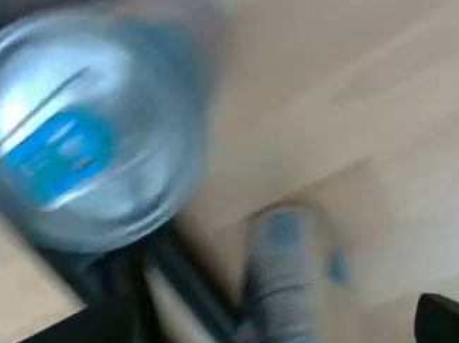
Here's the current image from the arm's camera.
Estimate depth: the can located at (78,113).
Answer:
9.3 cm.
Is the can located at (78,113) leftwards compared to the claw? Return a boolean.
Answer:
True
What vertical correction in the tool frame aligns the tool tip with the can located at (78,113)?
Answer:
4.7 cm up.
